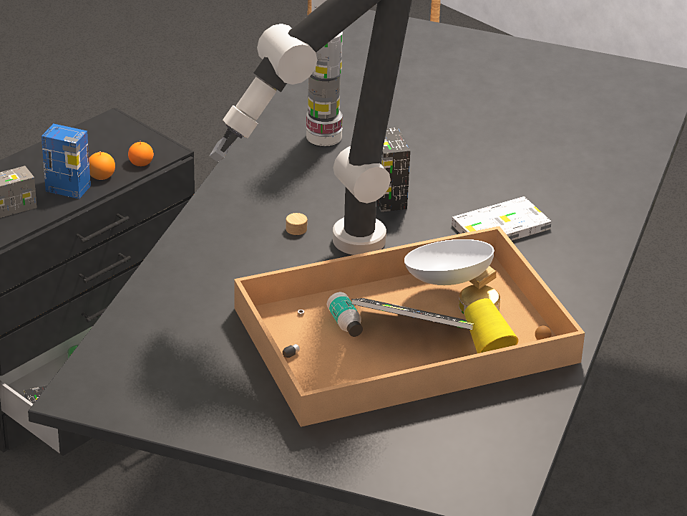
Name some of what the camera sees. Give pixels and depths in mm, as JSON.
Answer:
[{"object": "can", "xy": [323, 97], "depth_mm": 4292}, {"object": "block", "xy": [217, 151], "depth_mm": 3712}]

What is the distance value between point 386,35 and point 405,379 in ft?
2.32

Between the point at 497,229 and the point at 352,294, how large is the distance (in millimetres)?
351

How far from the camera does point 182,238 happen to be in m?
4.04

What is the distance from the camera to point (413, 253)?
3.88 metres

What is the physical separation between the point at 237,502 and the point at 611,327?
1288 millimetres

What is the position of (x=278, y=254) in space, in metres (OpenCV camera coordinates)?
(-0.140, -0.007, 3.997)

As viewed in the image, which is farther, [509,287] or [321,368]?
[509,287]

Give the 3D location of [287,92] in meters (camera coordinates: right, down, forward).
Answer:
(-0.139, -0.409, 4.571)

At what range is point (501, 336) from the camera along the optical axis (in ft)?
11.95

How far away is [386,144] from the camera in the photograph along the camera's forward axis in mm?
4087

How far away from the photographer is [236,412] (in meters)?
3.56

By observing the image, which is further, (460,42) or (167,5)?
(167,5)

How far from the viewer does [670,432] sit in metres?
4.92

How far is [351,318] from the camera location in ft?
12.28

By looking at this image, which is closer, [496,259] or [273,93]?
[273,93]

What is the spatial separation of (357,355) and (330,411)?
20.6cm

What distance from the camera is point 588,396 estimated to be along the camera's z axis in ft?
16.53
